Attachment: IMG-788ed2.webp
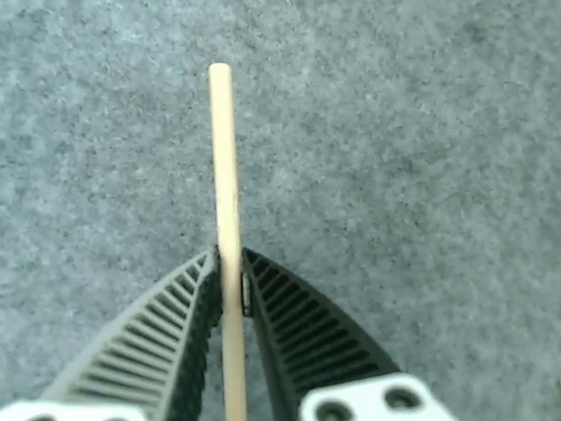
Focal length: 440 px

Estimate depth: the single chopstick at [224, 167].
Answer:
About 13.2cm.
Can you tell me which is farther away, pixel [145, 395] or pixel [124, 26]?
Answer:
It would be pixel [124, 26].
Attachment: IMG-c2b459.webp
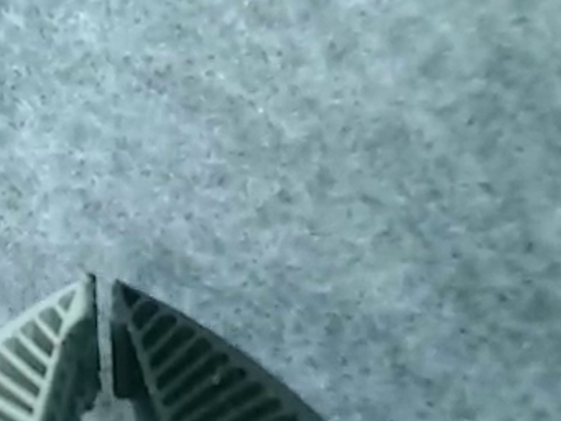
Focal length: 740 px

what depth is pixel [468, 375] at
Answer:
Somewhere near 13.6cm.
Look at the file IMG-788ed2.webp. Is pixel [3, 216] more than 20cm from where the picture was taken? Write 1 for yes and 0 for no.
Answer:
0
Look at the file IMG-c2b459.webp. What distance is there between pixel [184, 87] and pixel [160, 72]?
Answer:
Just about 0.5cm.
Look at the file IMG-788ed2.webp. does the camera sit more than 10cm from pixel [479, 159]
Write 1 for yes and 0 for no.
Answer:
1
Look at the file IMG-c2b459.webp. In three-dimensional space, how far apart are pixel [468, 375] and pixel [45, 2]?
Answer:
Roughly 9.9cm in a straight line.
